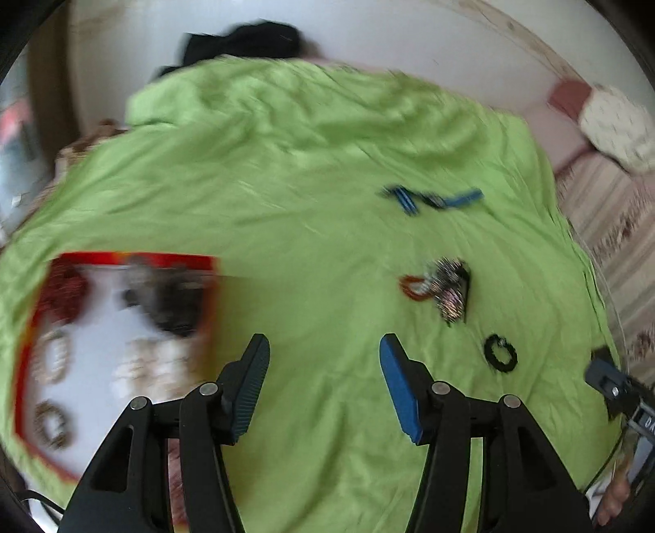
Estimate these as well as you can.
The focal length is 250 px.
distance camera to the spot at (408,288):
295 mm
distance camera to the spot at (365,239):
337 mm
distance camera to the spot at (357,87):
407 mm
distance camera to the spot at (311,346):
239 mm
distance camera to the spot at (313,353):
235 mm
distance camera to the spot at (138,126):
415 mm
